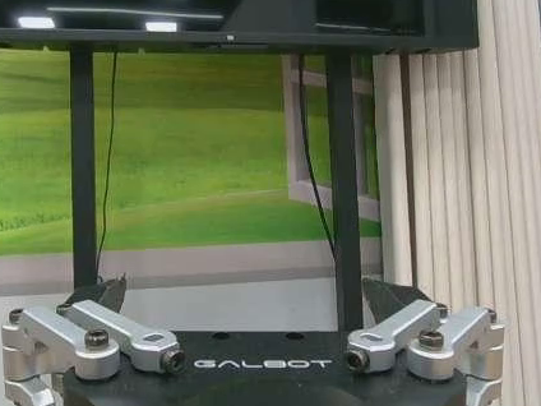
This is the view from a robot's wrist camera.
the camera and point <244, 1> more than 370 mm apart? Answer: Yes.
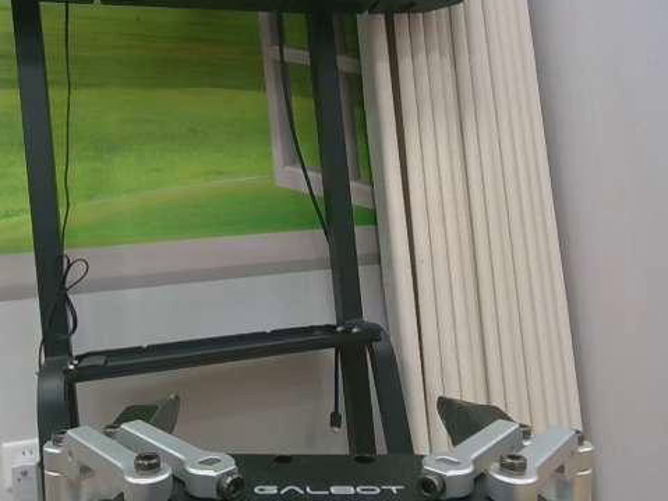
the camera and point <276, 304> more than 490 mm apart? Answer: Yes.
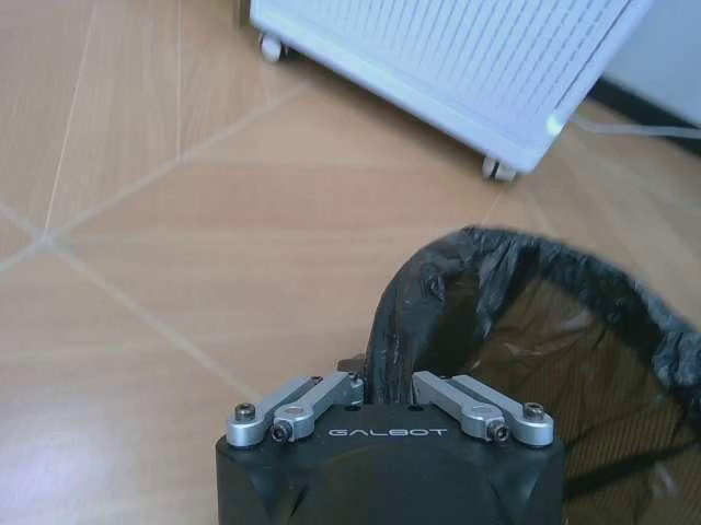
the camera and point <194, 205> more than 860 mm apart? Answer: No.
